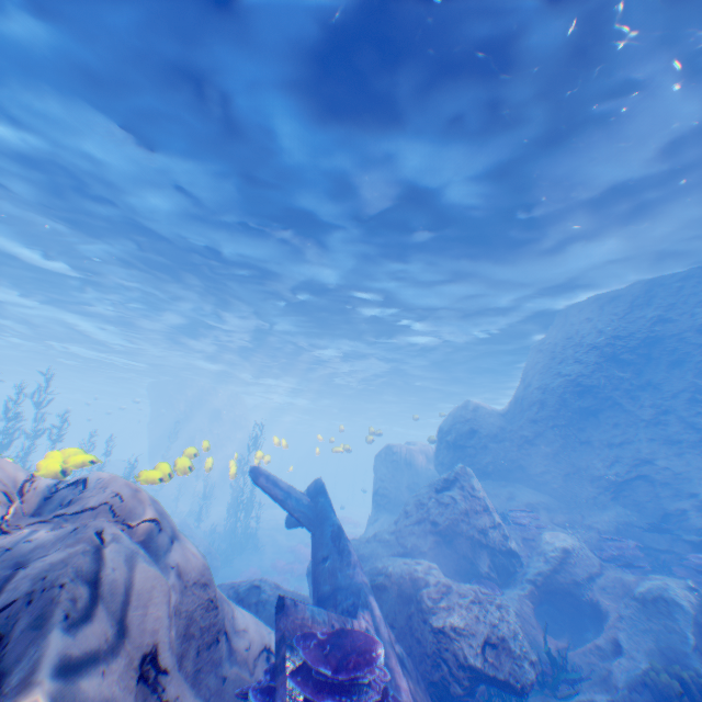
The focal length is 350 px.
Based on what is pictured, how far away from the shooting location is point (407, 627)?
7590mm

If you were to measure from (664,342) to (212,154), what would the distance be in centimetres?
1692

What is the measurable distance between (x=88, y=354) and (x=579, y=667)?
3894 centimetres

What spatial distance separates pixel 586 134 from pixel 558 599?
40.5 ft

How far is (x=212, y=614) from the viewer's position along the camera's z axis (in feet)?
16.5

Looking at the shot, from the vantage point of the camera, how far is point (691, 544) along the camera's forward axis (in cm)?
1073

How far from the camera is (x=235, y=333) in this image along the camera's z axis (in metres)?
23.8

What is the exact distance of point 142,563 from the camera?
11.8 feet

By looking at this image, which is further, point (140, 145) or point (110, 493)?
point (140, 145)

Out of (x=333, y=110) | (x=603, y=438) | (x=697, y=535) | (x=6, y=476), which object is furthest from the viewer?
(x=603, y=438)

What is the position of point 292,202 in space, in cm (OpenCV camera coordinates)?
(-193, -489, 1154)

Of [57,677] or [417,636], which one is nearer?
[57,677]

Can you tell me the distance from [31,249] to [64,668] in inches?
769

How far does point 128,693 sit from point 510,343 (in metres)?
21.9

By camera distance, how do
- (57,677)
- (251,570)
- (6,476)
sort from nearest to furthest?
(57,677) < (6,476) < (251,570)

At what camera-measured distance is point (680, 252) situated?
12.2m

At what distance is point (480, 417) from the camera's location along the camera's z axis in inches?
647

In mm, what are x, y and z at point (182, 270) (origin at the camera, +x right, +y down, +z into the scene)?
(-7840, -3754, 16344)

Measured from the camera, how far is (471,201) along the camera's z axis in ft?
35.5

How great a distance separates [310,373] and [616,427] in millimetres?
22953

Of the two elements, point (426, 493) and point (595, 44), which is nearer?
point (595, 44)

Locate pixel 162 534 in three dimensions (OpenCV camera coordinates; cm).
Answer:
(-269, 263, 503)

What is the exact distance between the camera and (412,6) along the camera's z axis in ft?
21.3
